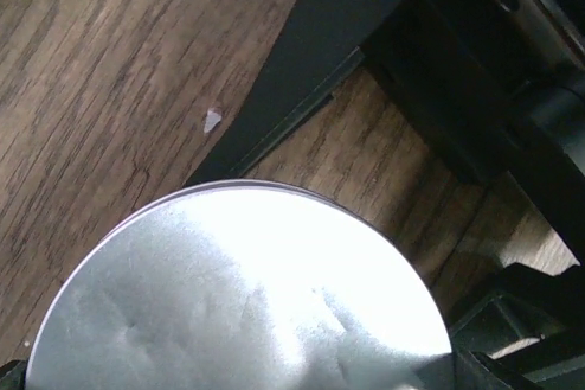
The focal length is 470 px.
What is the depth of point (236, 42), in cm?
15.5
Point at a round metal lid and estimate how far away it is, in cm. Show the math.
Location: (245, 344)
Edge pixels: (37, 338), (447, 338)
Size in the image = 447 - 37 = 410 px
Real size ≈ 7.5 cm
Depth = focal length * real size / size in the image = 470 * 7.5 / 410 = 8.6 cm
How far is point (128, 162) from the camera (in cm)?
15.2
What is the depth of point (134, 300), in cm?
8.2
